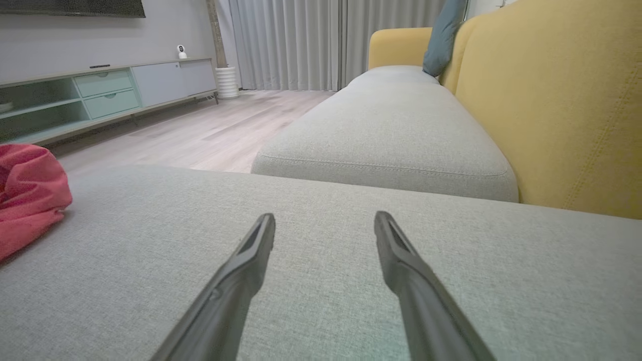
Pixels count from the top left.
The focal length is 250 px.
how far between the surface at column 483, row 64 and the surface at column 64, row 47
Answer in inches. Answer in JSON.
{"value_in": 108.7}
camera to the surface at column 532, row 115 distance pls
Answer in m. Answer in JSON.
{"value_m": 0.461}
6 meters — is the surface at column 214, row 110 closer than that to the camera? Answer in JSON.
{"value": true}
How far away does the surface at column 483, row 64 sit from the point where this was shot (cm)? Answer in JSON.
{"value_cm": 83.0}
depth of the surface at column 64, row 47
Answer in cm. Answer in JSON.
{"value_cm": 175.2}
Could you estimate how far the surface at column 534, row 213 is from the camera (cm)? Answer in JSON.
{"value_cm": 26.2}
